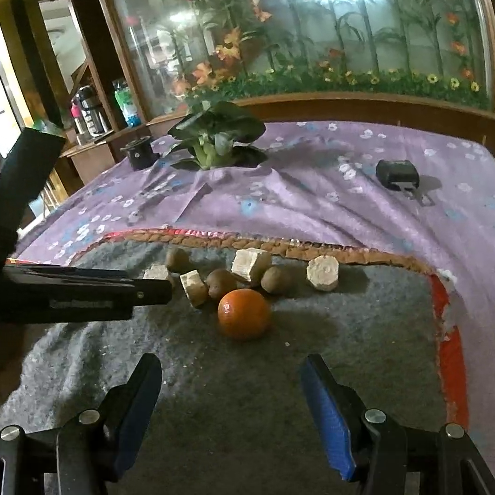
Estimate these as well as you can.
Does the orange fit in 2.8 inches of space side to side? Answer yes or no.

yes

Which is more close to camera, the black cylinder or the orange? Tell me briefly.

Should be the orange.

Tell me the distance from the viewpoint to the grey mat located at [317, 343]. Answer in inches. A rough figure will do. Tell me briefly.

Depth: 7 inches.

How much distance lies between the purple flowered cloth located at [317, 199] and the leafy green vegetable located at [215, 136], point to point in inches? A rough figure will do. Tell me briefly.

Roughly 7 inches in a straight line.

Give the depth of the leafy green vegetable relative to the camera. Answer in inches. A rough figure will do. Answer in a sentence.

The leafy green vegetable sits about 15 inches away.

